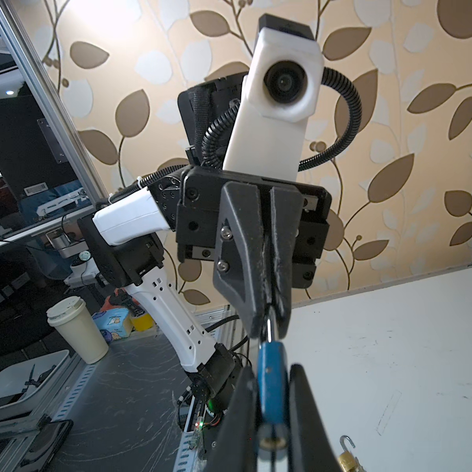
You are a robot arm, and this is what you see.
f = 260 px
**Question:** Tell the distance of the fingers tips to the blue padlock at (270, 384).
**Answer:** 0.6 in

